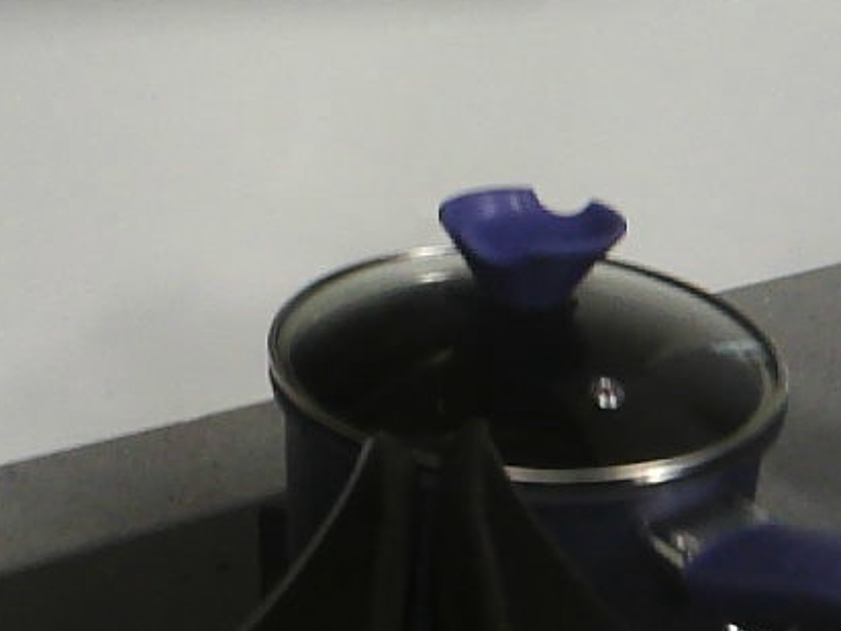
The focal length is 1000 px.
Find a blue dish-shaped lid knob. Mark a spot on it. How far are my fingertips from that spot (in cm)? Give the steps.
Where the fingertips would meet: at (426, 509), depth ≈ 11.6 cm
Blue dish-shaped lid knob: at (525, 252), depth ≈ 31.1 cm
Forward = object depth - fingertip depth = 31.1 - 11.6 = 19.5 cm
Right of the fingertips ≈ 3.0 cm
Down from the fingertips ≈ -2.4 cm
Distance = √(forward² + right² + down²) = √(19.5² + 3.0² + (-2.4)²) = 19.9 cm
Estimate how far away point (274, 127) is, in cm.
54.3
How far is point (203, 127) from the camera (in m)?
0.523
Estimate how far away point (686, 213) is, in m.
0.724
